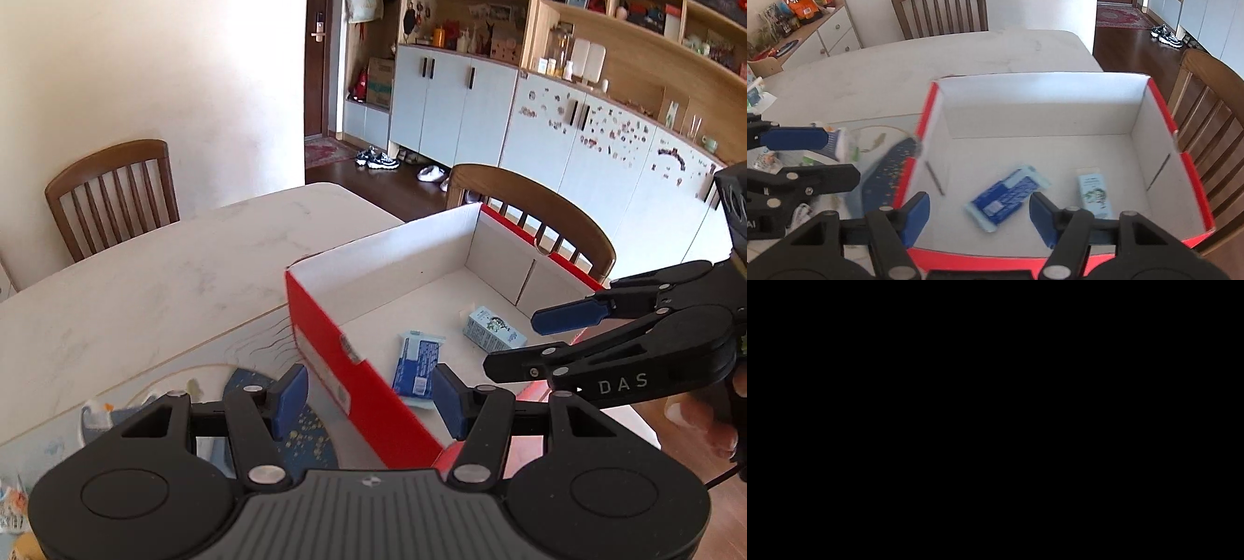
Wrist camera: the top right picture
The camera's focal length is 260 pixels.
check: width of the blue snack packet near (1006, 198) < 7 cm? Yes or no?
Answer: yes
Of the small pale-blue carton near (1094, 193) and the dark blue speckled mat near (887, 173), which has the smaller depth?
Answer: the small pale-blue carton
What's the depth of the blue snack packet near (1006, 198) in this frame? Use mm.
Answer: 297 mm
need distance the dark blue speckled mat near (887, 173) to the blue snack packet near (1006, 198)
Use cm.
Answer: 18.0 cm
